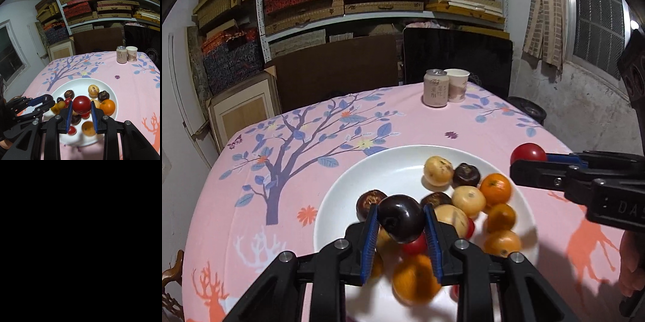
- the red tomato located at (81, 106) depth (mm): 102
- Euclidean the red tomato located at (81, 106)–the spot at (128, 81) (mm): 277
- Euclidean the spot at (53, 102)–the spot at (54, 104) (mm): 6
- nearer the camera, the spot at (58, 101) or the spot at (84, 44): spot at (58, 101)
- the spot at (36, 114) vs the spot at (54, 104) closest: spot at (36, 114)
